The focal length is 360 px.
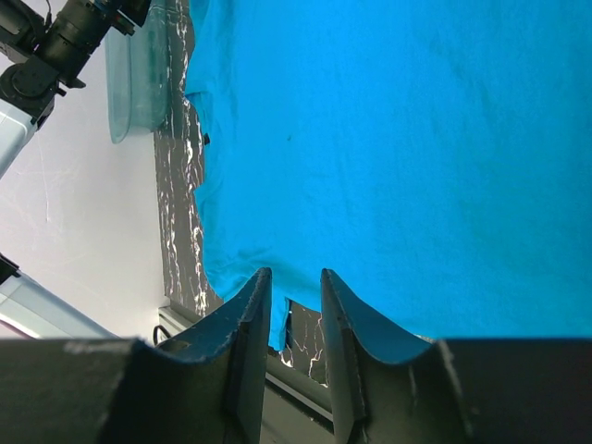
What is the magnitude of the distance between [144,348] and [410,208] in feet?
0.777

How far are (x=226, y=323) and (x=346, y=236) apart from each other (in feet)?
0.752

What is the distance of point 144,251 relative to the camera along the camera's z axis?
85.8 cm

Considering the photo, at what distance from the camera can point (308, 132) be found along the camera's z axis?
0.341 meters

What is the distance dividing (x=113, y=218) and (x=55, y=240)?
11.9 centimetres

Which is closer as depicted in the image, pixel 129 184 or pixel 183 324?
pixel 183 324

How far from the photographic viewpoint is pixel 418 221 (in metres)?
0.248

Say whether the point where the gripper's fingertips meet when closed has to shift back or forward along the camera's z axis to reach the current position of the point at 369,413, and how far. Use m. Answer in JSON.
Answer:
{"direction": "back", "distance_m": 0.089}

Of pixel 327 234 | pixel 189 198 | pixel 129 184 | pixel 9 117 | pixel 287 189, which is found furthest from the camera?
pixel 129 184

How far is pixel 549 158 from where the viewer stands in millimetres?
180

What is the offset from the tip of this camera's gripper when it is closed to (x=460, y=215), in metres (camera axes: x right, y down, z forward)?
(0.101, -0.026, 0.073)

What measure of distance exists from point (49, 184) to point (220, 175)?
1.575ft

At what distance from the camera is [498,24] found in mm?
195

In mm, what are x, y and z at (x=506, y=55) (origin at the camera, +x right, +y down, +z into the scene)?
(111, -92, 193)

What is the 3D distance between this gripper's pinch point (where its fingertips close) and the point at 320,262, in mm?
192

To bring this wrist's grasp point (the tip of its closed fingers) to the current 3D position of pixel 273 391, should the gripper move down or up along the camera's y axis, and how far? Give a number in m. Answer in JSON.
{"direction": "down", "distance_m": 0.181}

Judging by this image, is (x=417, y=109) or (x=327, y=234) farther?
(x=327, y=234)

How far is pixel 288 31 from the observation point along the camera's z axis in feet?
1.168

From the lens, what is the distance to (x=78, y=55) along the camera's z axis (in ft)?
1.588

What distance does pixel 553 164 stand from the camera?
179 mm

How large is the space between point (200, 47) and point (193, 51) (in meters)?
0.020

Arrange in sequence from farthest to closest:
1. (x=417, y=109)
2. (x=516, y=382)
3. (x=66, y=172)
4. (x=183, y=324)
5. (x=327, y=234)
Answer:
1. (x=66, y=172)
2. (x=183, y=324)
3. (x=327, y=234)
4. (x=417, y=109)
5. (x=516, y=382)

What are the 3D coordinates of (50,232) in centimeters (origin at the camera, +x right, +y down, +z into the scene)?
(-52.6, 1.4, 75.6)

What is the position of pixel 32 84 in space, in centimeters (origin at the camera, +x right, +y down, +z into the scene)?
(-33.5, -17.8, 45.0)

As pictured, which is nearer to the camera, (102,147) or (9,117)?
(9,117)

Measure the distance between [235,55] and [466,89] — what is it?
32.5 cm

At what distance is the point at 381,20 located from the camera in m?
0.260
